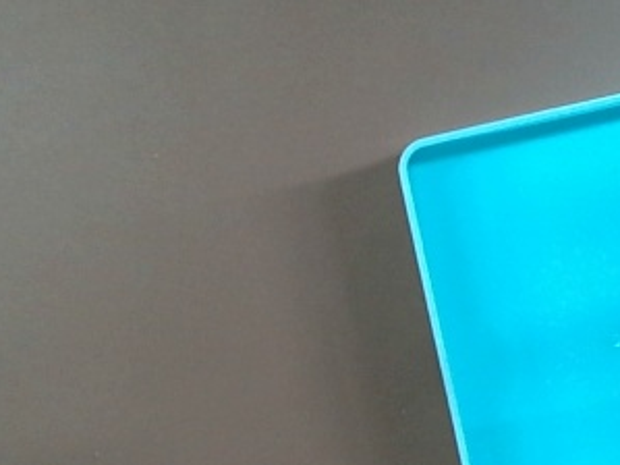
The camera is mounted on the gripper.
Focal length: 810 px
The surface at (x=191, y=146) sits 0.509 m from the camera.
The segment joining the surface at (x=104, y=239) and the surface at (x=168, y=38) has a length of 0.130 m.
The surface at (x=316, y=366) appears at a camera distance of 0.524 m.
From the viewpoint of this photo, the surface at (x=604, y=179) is 0.498 m away.
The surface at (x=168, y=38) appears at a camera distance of 0.501 m.
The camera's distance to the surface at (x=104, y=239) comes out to 0.520 m.
